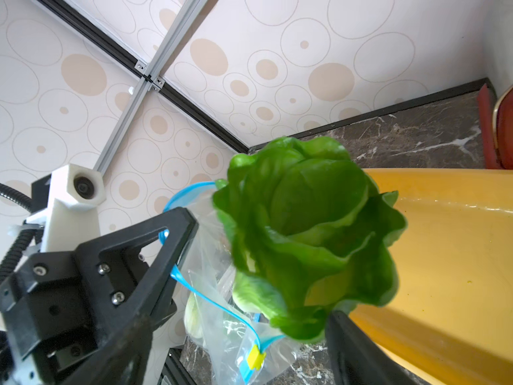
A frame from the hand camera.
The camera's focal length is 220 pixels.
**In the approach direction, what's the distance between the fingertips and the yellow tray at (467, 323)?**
130 mm

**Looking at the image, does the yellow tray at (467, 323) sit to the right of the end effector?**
Yes

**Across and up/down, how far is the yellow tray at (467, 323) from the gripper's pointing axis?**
Right: 298 mm; down: 179 mm

